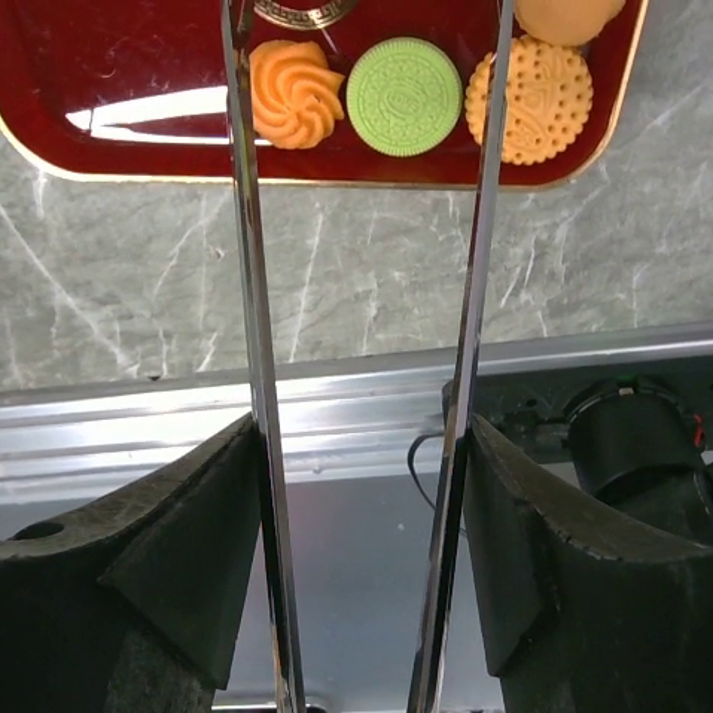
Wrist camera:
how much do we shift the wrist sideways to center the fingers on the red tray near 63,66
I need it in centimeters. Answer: left by 12.2
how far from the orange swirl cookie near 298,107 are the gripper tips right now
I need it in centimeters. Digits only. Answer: 13.9
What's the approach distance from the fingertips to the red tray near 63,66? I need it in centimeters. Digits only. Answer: 15.1
